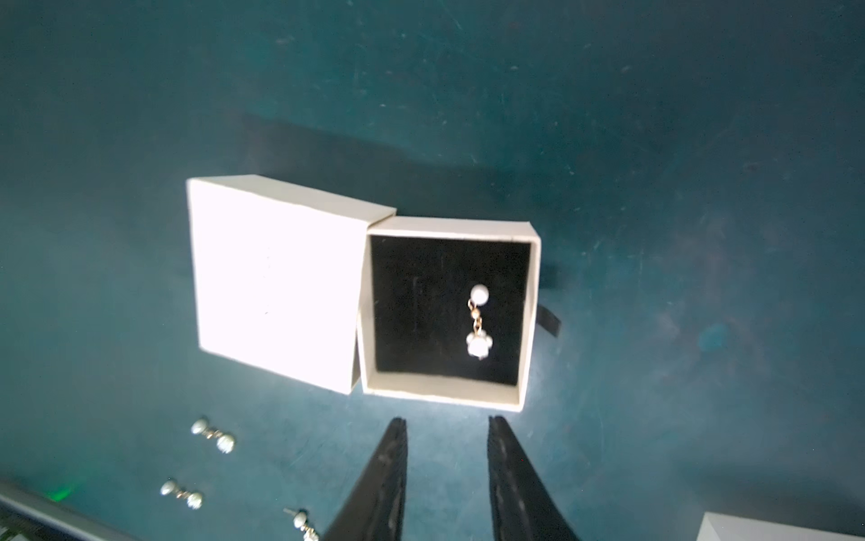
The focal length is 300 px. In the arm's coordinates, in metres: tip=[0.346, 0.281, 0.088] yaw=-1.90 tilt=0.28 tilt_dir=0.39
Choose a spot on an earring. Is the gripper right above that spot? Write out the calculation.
Earring: pixel (479, 341)
Going straight down, the gripper lands at: (461, 348)
Offset right in the picture ≈ 0.008 m
Offset up in the picture ≈ 0.006 m
Picture right, in the arm's axes = (cos(yaw), sin(yaw)) = (cos(-1.90), sin(-1.90)) = (-0.323, -0.946)
Picture up, in the arm's axes = (-sin(yaw), cos(yaw)) = (0.946, -0.323)
Move = offset right × picture right + offset up × picture up = 0.008 × (-0.323, -0.946) + 0.006 × (0.946, -0.323) = (0.003, -0.010) m
Goal = tip + move = (0.346, 0.281) + (0.003, -0.010) = (0.349, 0.271) m
Distance to move = √(0.003² + (-0.010)²) = 0.010 m
Lined up (within 0.02 m)? 0.010 < 0.02, so yes
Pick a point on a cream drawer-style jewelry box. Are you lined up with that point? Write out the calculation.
Cream drawer-style jewelry box: pixel (334, 286)
Going straight down, the gripper lands at: (461, 348)
Offset right in the picture ≈ -0.054 m
Offset up in the picture ≈ 0.031 m
Picture right, in the arm's axes = (cos(yaw), sin(yaw)) = (cos(-1.90), sin(-1.90)) = (-0.323, -0.946)
Picture up, in the arm's axes = (-sin(yaw), cos(yaw)) = (0.946, -0.323)
Move = offset right × picture right + offset up × picture up = -0.054 × (-0.323, -0.946) + 0.031 × (0.946, -0.323) = (0.047, 0.041) m
Goal = tip + move = (0.346, 0.281) + (0.047, 0.041) = (0.393, 0.322) m
Distance to move = √(0.047² + 0.041²) = 0.062 m
Lined up (within 0.02 m)? 0.062 ≥ 0.02, so no
